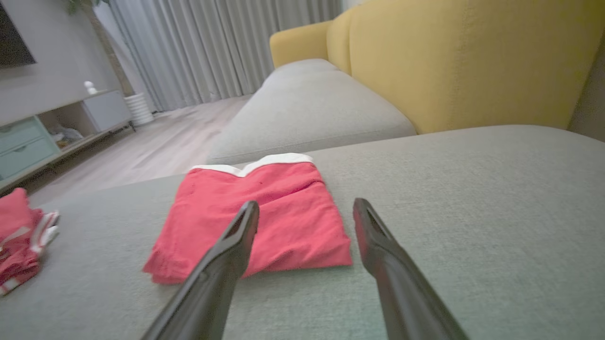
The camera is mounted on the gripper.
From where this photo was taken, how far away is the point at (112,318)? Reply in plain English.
Seen from the camera, the point at (112,318) lies at a depth of 7.2 in.
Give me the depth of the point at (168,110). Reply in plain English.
The range from the camera to the point at (168,110) is 139.3 in.
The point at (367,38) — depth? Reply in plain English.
The point at (367,38) lies at roughly 38.0 in from the camera.
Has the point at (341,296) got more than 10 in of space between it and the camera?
No.
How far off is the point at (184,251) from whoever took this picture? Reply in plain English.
In this image, the depth of the point at (184,251) is roughly 7.6 in.
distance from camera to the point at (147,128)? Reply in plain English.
In camera coordinates, the point at (147,128) has a depth of 105.4 in.
